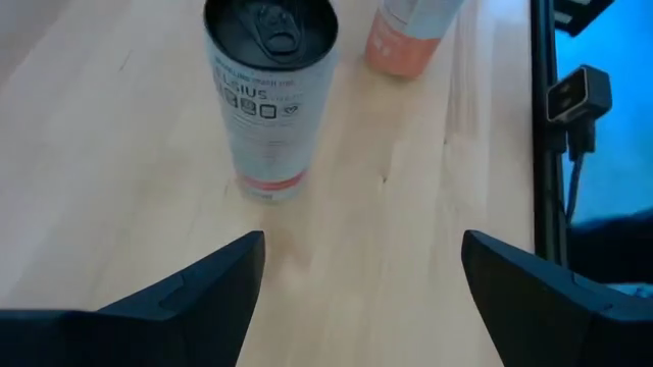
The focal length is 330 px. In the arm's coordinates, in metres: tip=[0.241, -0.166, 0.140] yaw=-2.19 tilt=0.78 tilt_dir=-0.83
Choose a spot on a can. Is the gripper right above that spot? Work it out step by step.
Can: pixel (270, 37)
Where the gripper would land: (303, 291)
Offset right in the image ≈ -0.034 m
Offset up in the image ≈ 0.082 m
Image right, in the arm's axes = (cos(yaw), sin(yaw)) = (cos(-2.19), sin(-2.19)) = (-0.580, -0.814)
Image up, in the arm's axes = (-sin(yaw), cos(yaw)) = (0.814, -0.580)
Move = offset right × image right + offset up × image up = -0.034 × (-0.580, -0.814) + 0.082 × (0.814, -0.580) = (0.086, -0.020) m
Target = tip + move = (0.241, -0.166) + (0.086, -0.020) = (0.327, -0.186) m
Length of the move = √(0.086² + (-0.020)²) = 0.088 m
Lined up (within 0.02 m)? 0.088 ≥ 0.02, so no
